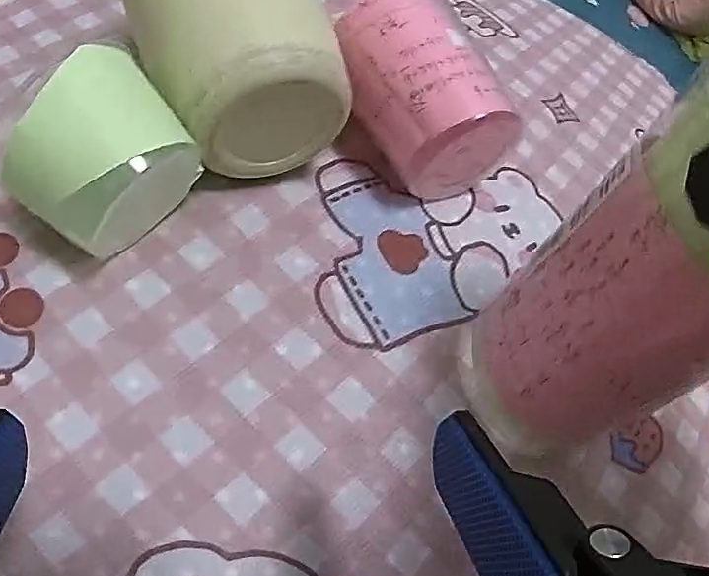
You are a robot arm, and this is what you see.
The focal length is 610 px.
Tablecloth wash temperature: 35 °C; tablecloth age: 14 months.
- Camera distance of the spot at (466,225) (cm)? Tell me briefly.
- About 25.4 centimeters from the camera.
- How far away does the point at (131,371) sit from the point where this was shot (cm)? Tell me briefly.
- About 17.6 centimeters.
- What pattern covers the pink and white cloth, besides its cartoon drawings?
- A gingham check
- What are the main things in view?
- Cups or containers, a patterned cloth, gripper jaws
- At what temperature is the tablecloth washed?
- 35 °C
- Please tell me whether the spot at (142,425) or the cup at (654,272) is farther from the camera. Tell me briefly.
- The spot at (142,425) is the more distant one.
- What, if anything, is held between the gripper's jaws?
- The gripper isn't holding anything between its jaws.
